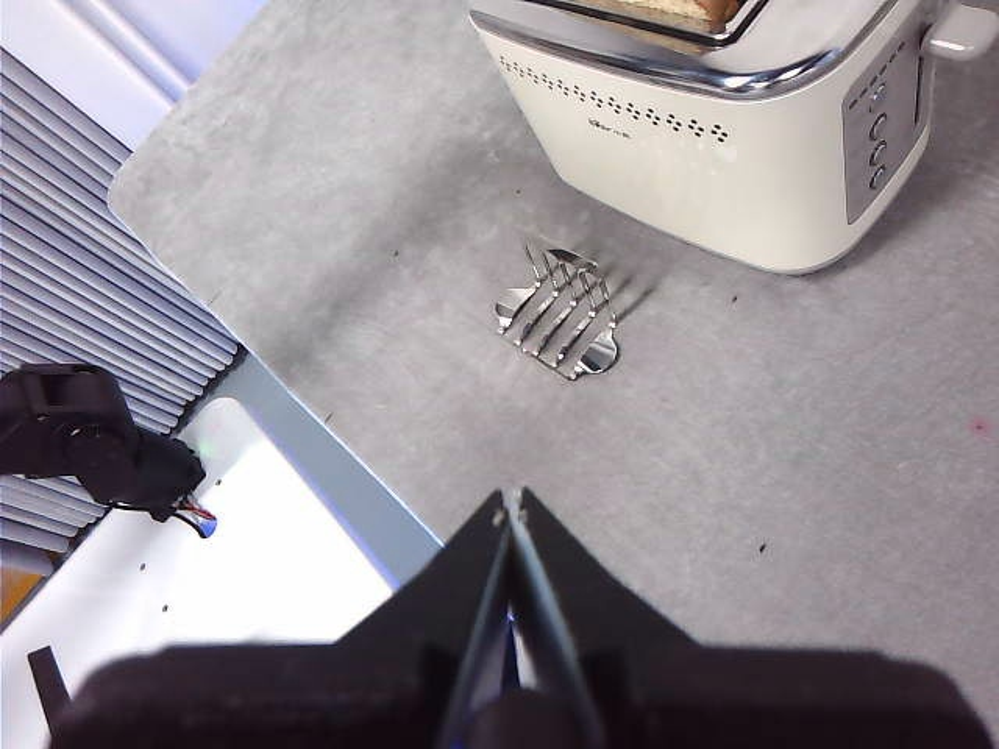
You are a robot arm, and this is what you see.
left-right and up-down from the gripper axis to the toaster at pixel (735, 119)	10.5 centimeters right, then 6.3 centimeters up
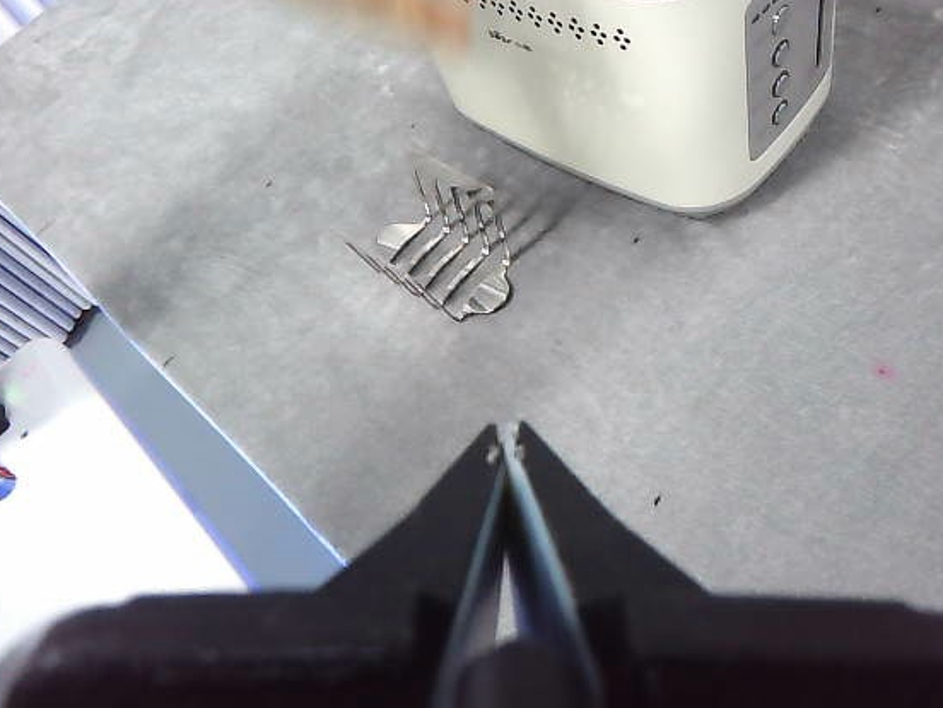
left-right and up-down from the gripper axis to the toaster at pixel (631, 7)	5.5 centimeters right, then 6.7 centimeters up
